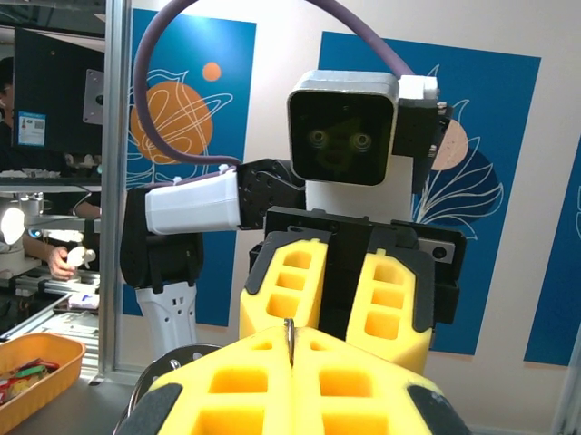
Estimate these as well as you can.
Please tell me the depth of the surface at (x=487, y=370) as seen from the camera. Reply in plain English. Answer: Approximately 77.9 cm.
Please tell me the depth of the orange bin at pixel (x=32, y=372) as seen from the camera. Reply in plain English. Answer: Approximately 71.2 cm.
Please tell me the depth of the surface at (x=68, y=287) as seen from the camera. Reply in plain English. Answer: Approximately 110.5 cm.
